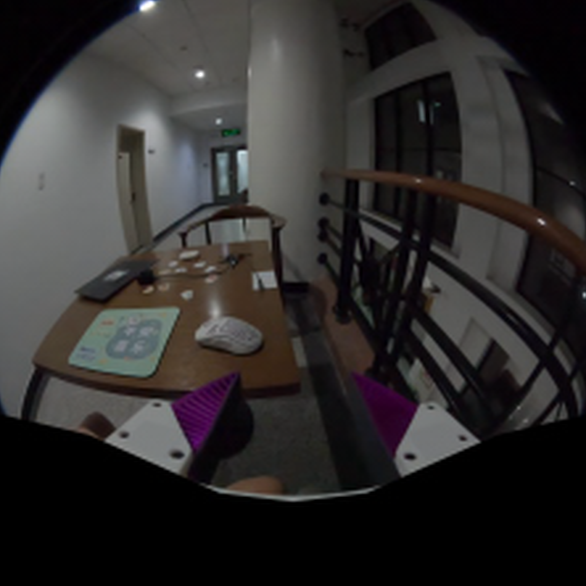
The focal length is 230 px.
For the dark keyboard seen at (109, 283) and the light green mouse mat seen at (125, 339), how much farther from the camera is the first? Reply in plain English.
20.3cm behind.
For the log: distance between the brown table seen at (183, 368) and the light green mouse mat seen at (125, 339)? Reply in plain English.
My estimate is 17.7cm.
Do you think the brown table seen at (183, 368) or the wooden handrail seen at (447, 196) is closer to the camera? Reply in plain English.
The closer one is the brown table.
Depth to the spot at (270, 125), please. Reply in plain English.
It's 140.2cm away.
Where along the depth axis is the white mouse seen at (230, 333), counting from the camera? Reply in plain English.
About 37.9cm.
Please determine how far apart the dark keyboard seen at (109, 283) and the wooden handrail seen at (447, 196) are. Reply in plain English.
Just about 98.8cm.
How far into the scene is the spot at (275, 384), counting from the camera? Reply in plain English.
I'd estimate 32.2cm.
Between the spot at (286, 394) and the spot at (149, 149), which is nearer the lens? Reply in plain English.
The spot at (286, 394) is closer.
